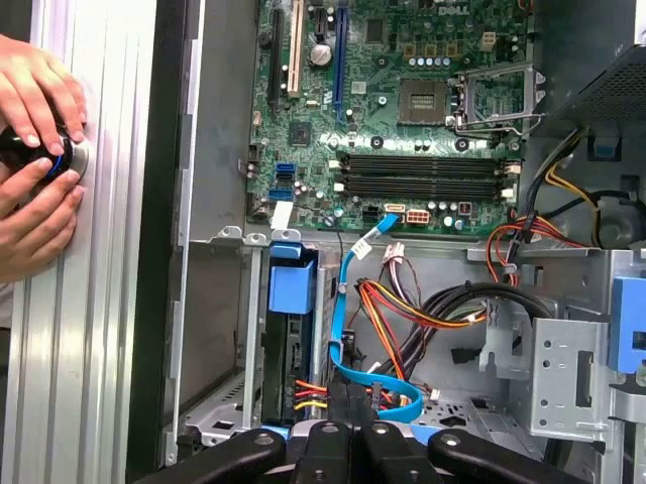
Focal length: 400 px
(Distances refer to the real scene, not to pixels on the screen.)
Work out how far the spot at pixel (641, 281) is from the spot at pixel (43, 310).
about 0.520 m

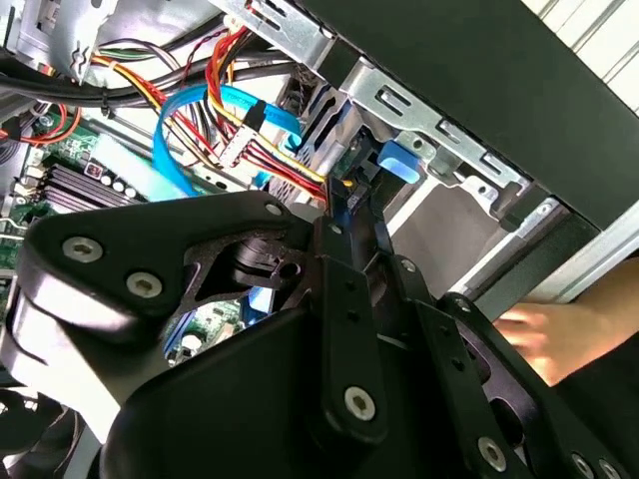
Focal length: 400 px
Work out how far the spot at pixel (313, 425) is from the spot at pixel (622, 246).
about 0.452 m

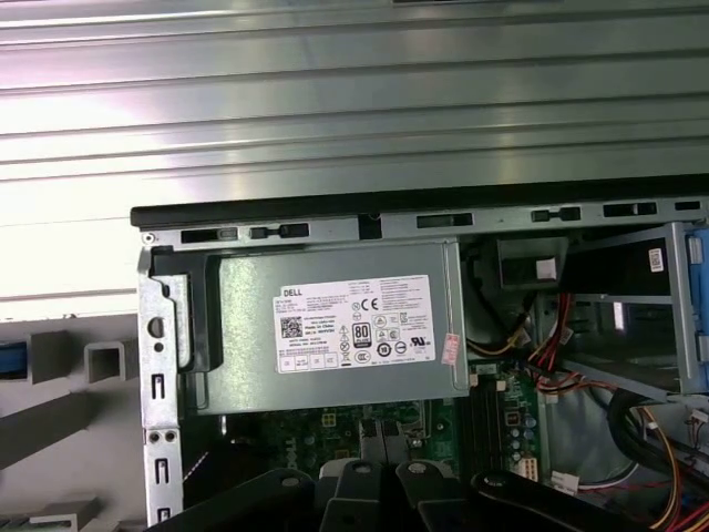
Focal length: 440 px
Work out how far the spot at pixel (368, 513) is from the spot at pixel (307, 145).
about 0.338 m

